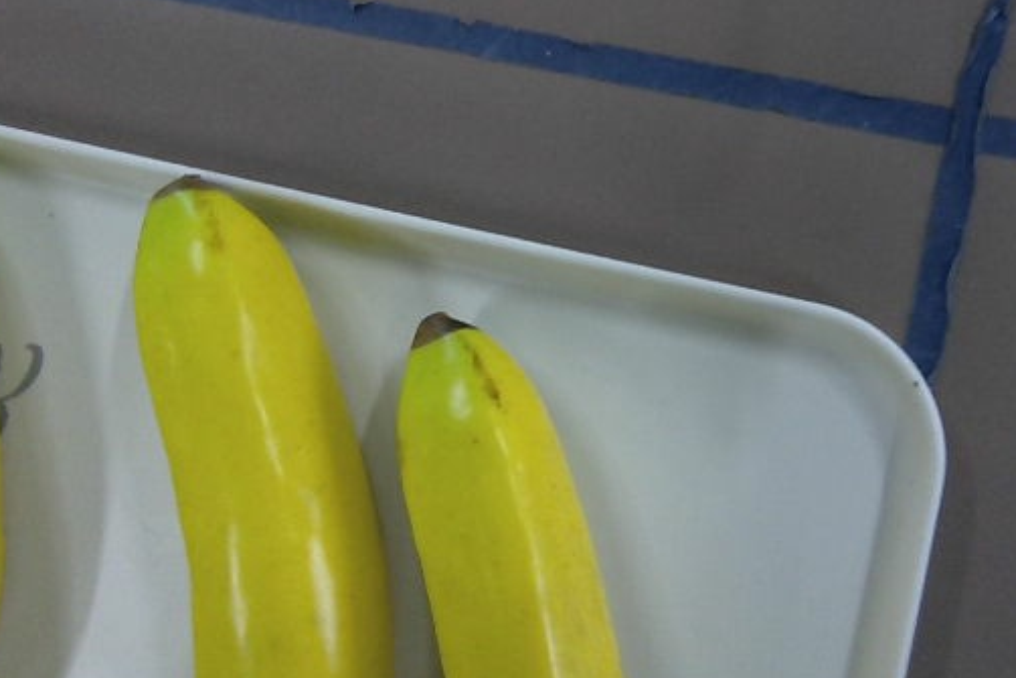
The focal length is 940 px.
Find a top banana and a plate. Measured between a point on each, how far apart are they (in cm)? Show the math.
Top banana: at (260, 438), depth ≈ 21.0 cm
Plate: at (753, 444), depth ≈ 22.7 cm
Offset across the image ≈ 11.3 cm
Depth offset = 22.7 - 21.0 = 1.7 cm
Distance = sqrt(offset across the image^2 + depth offset^2) = sqrt(11.3^2 + 1.7^2) = 11.4 cm
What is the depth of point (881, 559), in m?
0.217
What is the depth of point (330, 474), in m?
0.214
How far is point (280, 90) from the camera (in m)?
0.259
